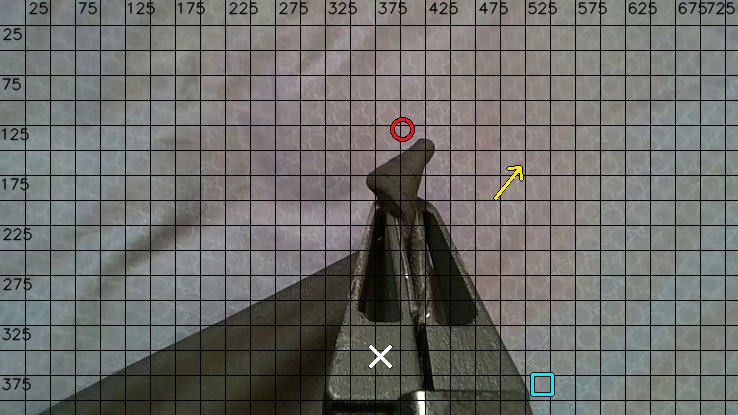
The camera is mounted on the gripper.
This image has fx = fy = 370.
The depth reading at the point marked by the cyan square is 15.1 cm.
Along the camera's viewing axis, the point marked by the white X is 7.3 cm out.
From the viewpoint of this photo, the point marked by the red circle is 16.4 cm away.
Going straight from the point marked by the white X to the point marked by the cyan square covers 11.2 cm.
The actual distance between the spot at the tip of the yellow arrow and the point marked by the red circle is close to 5.7 cm.
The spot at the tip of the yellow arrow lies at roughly 16.9 cm from the camera.
